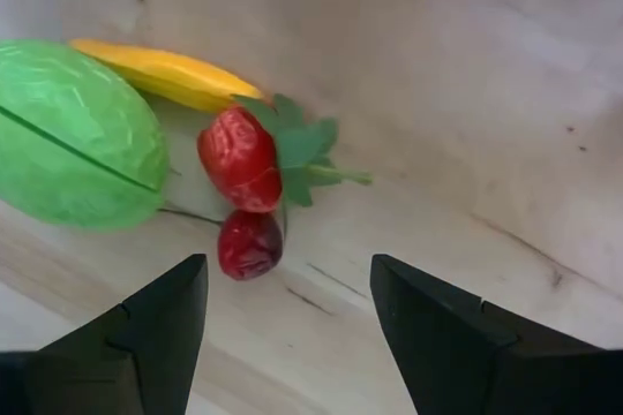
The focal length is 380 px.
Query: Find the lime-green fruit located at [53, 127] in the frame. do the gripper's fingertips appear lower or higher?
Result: Lower
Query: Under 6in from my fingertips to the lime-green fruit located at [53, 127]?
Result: Yes
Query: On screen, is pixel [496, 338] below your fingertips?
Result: Yes
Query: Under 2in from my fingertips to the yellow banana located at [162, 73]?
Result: No
